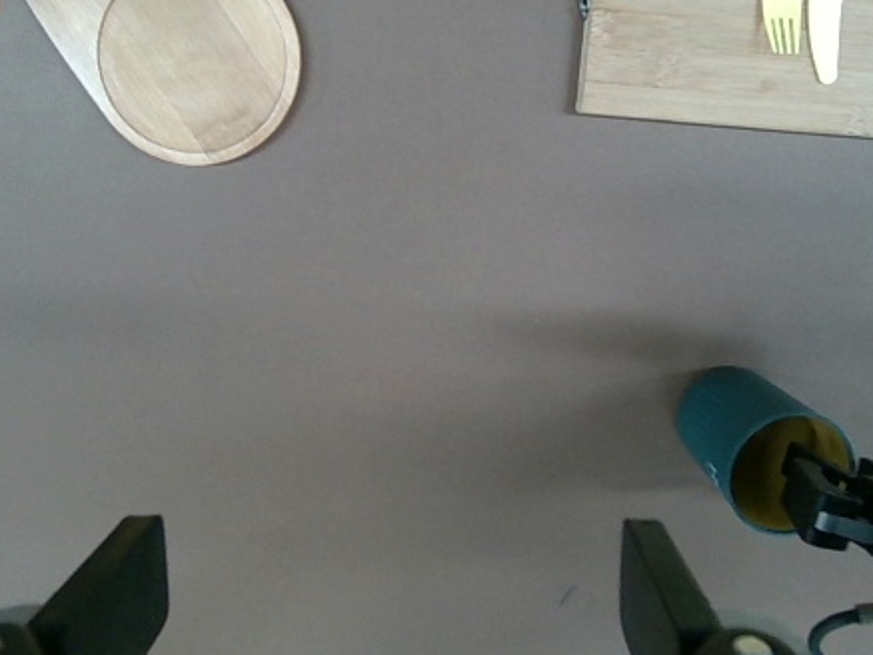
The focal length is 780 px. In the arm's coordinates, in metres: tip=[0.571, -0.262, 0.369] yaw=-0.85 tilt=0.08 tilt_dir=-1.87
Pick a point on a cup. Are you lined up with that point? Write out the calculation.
Cup: at (740, 422)
Going straight down, the gripper lands at: (403, 274)
Offset right in the picture ≈ 0.207 m
Offset up in the picture ≈ -0.084 m
Picture right, in the arm's axes = (cos(yaw), sin(yaw)) = (cos(-0.85), sin(-0.85)) = (0.660, -0.751)
Picture up, in the arm's axes = (-sin(yaw), cos(yaw)) = (0.751, 0.660)
Move = offset right * picture right + offset up * picture up = 0.207 * (0.660, -0.751) + (-0.084) * (0.751, 0.660) = (0.074, -0.211) m
New position = tip + move = (0.571, -0.262) + (0.074, -0.211) = (0.645, -0.473) m
Length of the move = sqrt(0.074^2 + (-0.211)^2) = 0.224 m
Lined up (within 0.02 m)? 0.224 >= 0.02, so no
